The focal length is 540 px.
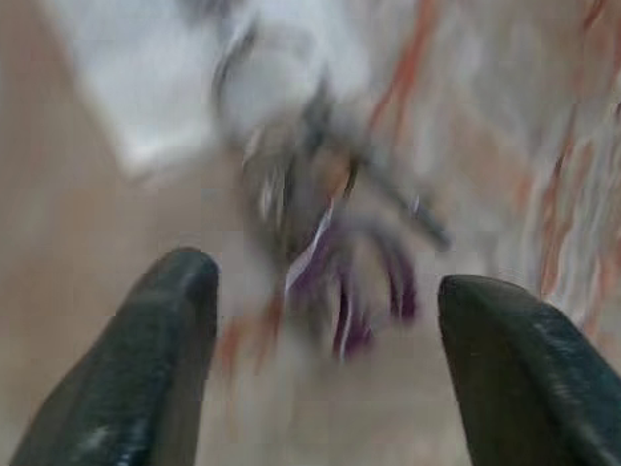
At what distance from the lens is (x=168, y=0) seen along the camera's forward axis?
138 mm

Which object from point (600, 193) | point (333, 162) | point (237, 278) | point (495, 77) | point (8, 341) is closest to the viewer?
point (8, 341)

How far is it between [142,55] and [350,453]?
170mm

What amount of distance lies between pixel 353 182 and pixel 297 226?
0.099 ft

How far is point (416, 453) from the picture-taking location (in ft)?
0.83

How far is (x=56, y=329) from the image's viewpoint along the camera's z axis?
13.0 cm

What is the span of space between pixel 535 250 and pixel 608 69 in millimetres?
128

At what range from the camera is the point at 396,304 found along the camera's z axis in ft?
0.73

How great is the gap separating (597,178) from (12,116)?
1.132 feet

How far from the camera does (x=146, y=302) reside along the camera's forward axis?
0.07 m

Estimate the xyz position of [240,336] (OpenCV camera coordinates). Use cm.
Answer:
(-2.3, 3.3, 17.0)

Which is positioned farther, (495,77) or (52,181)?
(495,77)

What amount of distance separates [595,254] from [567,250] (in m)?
0.05

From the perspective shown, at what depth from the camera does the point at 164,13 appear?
0.14 meters

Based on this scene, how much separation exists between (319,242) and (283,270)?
0.058ft

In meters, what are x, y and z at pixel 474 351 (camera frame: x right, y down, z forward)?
(0.026, 0.019, 0.088)

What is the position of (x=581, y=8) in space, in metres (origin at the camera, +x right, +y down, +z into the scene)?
(0.148, -0.123, 0.302)

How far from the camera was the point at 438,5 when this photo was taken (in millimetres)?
215

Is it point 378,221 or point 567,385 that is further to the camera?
point 378,221

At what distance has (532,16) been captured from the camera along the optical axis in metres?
0.27

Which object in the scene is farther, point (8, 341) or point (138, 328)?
point (8, 341)

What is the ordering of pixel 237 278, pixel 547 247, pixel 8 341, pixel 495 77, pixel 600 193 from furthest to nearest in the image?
pixel 600 193 > pixel 547 247 > pixel 495 77 > pixel 237 278 > pixel 8 341

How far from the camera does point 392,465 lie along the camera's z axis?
9.52 inches
